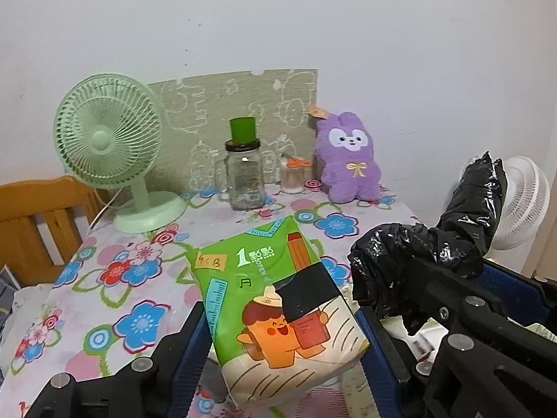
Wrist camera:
<question>Is the right half of the image free of the green fan?</question>
<answer>Yes</answer>
<question>Which side should I shove the green fan from, left or right, so it slides out of the frame across the more distant side edge?</question>
<answer>Left</answer>
<question>Suppose a radar at the camera lens pinged once. Would the echo off the purple plush rabbit arrive after the echo off the green fan?</question>
<answer>Yes</answer>
<question>If a photographer sorted just the green fan and the purple plush rabbit into near and far layers, would the green fan go in the background or the foreground?</question>
<answer>The foreground</answer>
